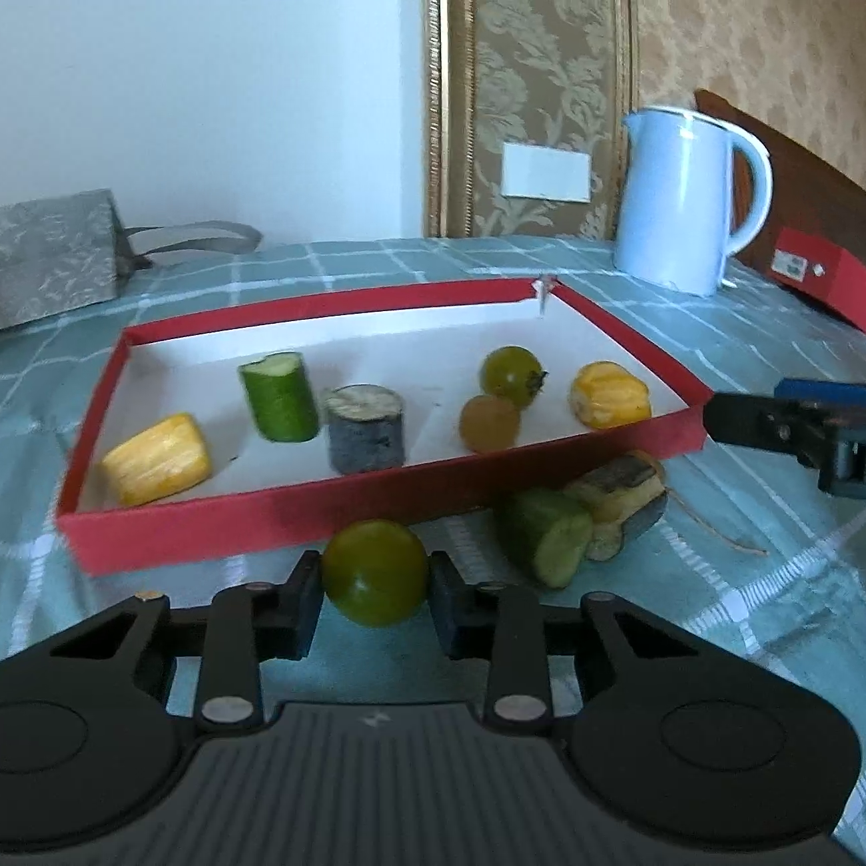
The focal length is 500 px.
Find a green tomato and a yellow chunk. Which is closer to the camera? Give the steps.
Green tomato: pixel (374, 566), depth ≈ 13.2 cm
Yellow chunk: pixel (166, 458), depth ≈ 20.1 cm
Depths: 13.2 < 20.1
Closer to the camera: green tomato
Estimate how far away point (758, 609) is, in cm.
15.1
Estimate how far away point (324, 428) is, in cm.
25.3
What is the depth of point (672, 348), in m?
0.36
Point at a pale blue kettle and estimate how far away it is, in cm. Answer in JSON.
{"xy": [677, 238], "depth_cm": 48.2}
